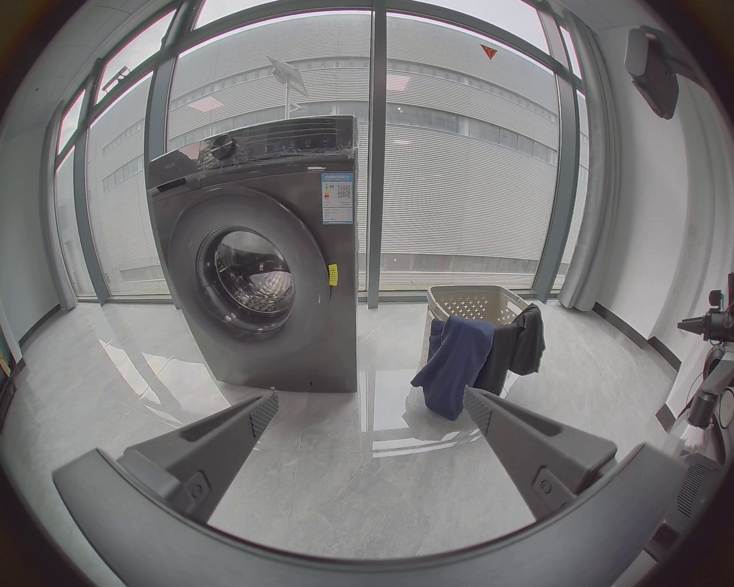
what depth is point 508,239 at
Roughly 127.0 centimetres
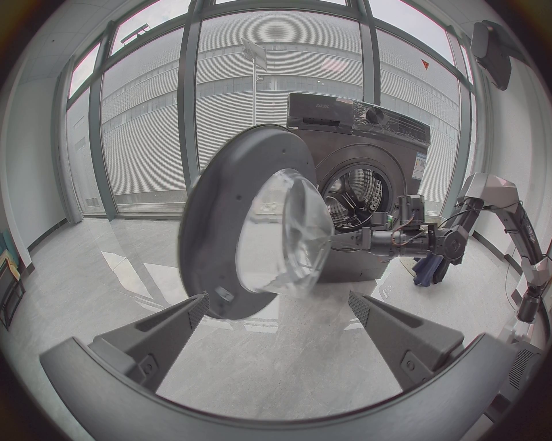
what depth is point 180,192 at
Roughly 130.9 centimetres
